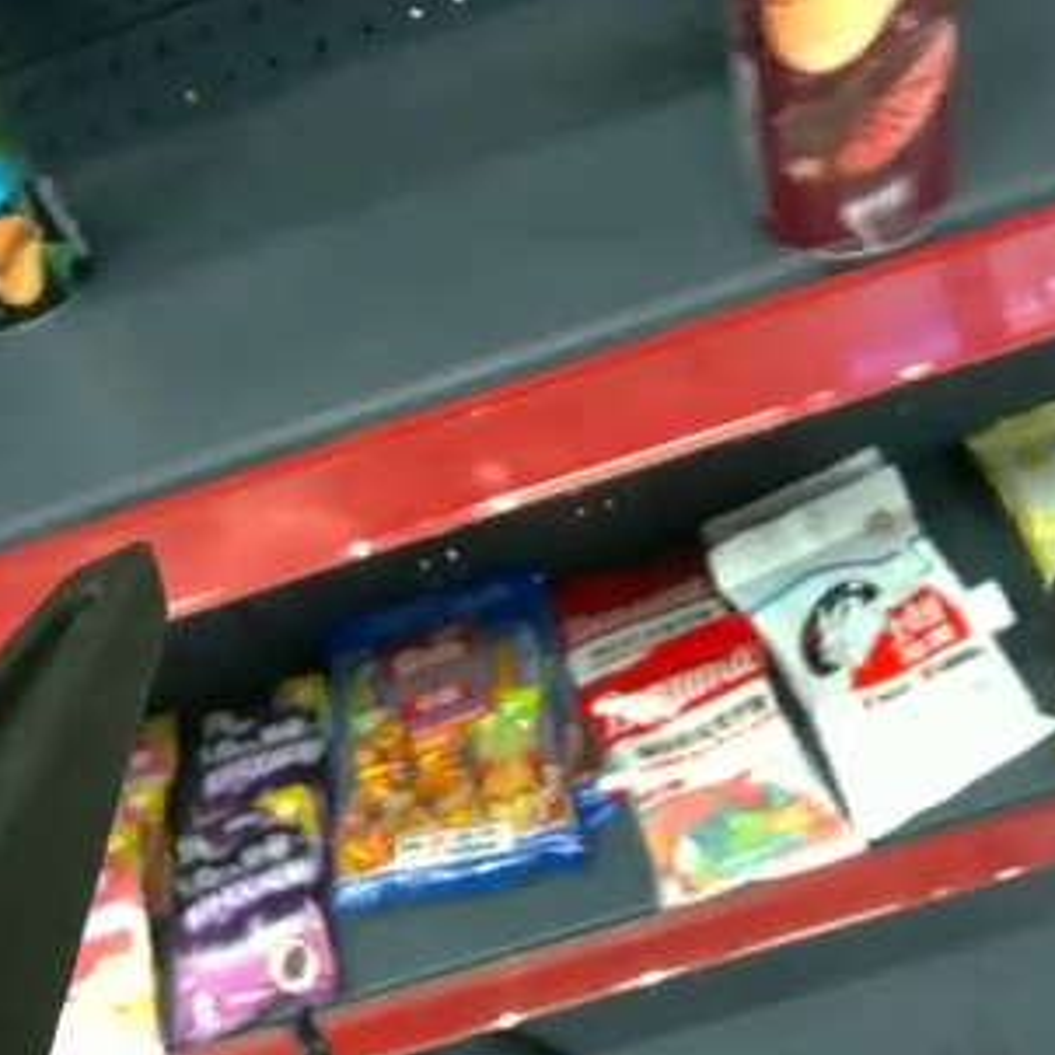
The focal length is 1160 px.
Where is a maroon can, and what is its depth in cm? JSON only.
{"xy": [843, 54], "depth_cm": 32.6}
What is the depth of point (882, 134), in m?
0.343
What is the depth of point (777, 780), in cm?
71.6
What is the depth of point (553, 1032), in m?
1.078
